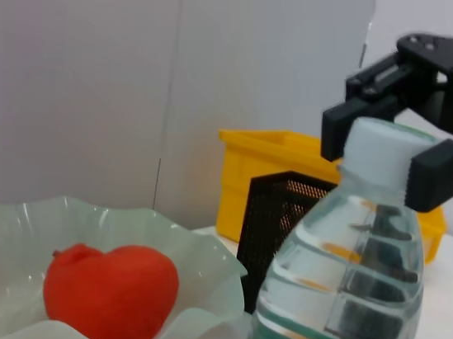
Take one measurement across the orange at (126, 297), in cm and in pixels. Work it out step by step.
Actual size ≈ 8.2 cm
Opposite edges: (43, 295), (175, 299)
Size in pixels = √((175 − 43)² + (299 − 295)²) = 132 px
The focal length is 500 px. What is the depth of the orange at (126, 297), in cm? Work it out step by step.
Distance from the camera = focal length × actual size / size in pixels = 500 × 8.2 / 132 = 31.1 cm
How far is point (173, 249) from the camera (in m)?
0.417
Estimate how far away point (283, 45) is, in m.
0.665
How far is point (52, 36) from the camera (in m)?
0.434
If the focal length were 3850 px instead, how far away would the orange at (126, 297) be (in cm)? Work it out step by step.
Distance from the camera = focal length × actual size / size in pixels = 3850 × 8.2 / 132 = 239.2 cm
